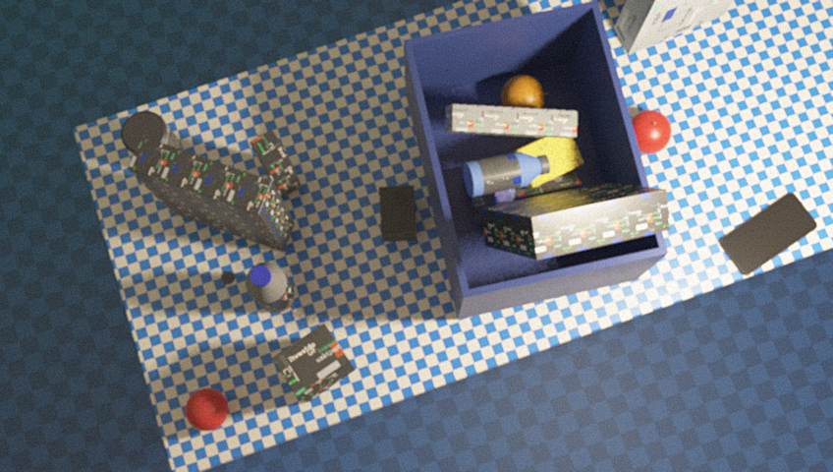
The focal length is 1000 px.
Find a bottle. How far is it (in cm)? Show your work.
Pixel: (270, 287)
Endpoints: (256, 301), (284, 273)
Size in the image = sqrt((284 - 256)^2 + (301 - 273)^2) = 40 px
Real size: about 5.9 cm
Distance from the camera = focal length * real size / size in the image = 1000 * 5.9 / 40 = 147.5 cm
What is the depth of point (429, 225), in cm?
166.7
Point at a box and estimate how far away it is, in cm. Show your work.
Pixel: (510, 121)
Endpoints: (445, 118), (575, 124)
Size in the image = sqrt((575 - 445)^2 + (124 - 118)^2) = 130 px
Real size: about 20.5 cm
Distance from the camera = focal length * real size / size in the image = 1000 * 20.5 / 130 = 157.7 cm
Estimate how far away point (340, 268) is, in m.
1.651
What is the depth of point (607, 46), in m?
1.500
